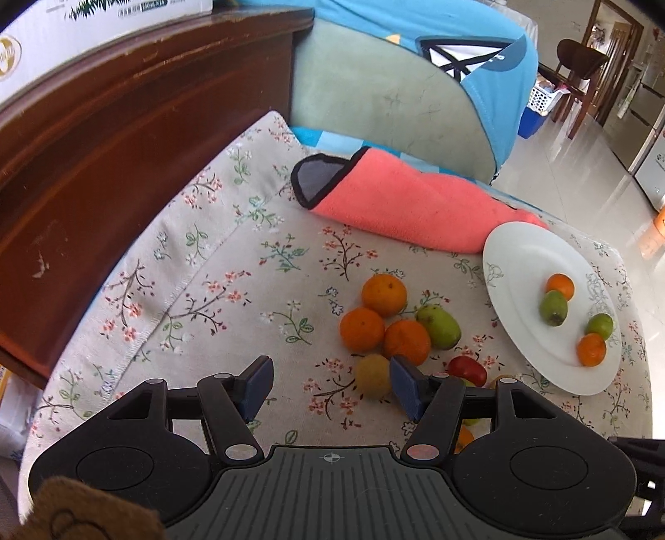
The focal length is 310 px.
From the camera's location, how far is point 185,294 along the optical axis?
22.8 cm

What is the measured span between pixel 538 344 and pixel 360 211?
200 mm

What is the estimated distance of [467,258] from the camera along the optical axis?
28.5 centimetres

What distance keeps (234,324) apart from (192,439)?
0.289ft

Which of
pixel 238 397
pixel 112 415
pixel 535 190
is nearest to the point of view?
pixel 112 415

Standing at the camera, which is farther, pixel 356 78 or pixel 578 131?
pixel 578 131

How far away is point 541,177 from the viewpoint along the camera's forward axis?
1.117 meters

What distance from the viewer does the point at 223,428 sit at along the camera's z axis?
0.069 m

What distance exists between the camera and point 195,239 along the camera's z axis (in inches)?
9.71

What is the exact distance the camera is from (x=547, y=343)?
0.230 m

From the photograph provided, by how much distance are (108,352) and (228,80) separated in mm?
261

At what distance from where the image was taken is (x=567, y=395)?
204mm

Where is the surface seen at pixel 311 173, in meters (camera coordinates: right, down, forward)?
(-0.025, -0.124, 0.319)

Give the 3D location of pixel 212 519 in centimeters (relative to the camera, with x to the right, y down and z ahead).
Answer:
(-2.2, 4.1, 4.1)

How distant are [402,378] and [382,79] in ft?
1.237

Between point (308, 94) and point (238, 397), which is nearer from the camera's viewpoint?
point (238, 397)

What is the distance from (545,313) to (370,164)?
222mm

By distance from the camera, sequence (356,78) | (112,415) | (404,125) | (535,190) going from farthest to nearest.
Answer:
(535,190)
(404,125)
(356,78)
(112,415)

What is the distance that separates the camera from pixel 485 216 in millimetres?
300

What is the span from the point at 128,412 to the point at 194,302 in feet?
0.528

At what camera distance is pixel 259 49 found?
0.253m

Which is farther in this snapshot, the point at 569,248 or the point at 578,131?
the point at 578,131

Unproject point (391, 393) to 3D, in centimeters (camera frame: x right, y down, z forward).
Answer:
(3.9, 7.2, 20.0)
